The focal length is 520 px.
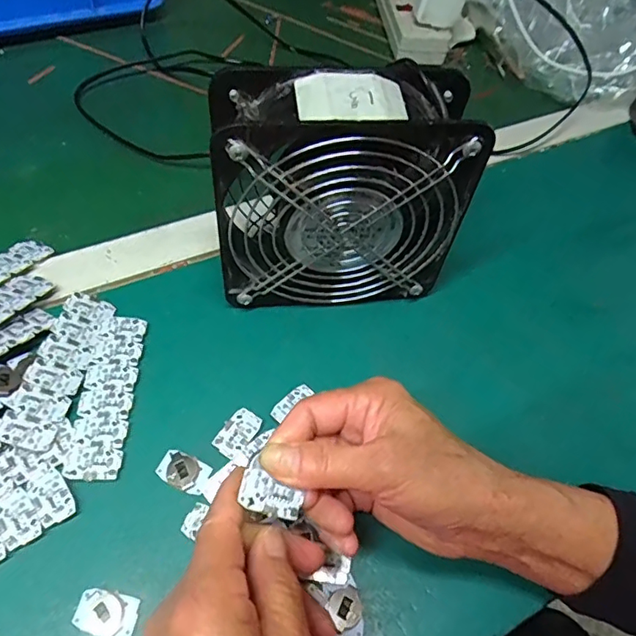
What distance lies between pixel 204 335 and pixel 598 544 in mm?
253

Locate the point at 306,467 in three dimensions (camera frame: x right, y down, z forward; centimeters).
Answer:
(-0.5, 6.7, 23.1)

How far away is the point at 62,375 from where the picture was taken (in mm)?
312

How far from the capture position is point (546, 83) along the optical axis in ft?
1.765

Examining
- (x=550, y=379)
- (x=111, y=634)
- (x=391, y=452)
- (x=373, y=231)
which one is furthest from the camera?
(x=550, y=379)

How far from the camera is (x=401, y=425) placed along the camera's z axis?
0.774 ft

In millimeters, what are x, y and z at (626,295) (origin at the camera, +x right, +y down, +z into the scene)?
(241, -17, 402)

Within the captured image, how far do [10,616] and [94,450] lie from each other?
0.277 feet

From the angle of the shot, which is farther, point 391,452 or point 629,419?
point 629,419

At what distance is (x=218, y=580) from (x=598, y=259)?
388mm

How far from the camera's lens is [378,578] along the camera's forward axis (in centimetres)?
27.1

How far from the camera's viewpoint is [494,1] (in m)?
0.573

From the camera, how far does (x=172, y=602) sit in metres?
0.181

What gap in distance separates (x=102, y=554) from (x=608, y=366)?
34.1 cm

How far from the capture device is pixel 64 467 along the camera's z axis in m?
0.284

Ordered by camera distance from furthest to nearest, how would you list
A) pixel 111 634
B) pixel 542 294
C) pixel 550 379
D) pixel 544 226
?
pixel 544 226, pixel 542 294, pixel 550 379, pixel 111 634

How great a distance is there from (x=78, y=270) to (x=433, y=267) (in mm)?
250

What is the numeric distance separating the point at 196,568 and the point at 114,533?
105 millimetres

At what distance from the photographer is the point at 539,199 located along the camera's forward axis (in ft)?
1.538

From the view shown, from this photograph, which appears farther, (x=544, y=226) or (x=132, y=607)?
(x=544, y=226)

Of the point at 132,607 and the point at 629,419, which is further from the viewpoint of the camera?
the point at 629,419

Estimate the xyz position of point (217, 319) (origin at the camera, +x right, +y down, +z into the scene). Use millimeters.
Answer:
(-70, 1, 358)

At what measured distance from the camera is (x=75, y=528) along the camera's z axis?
0.271 m
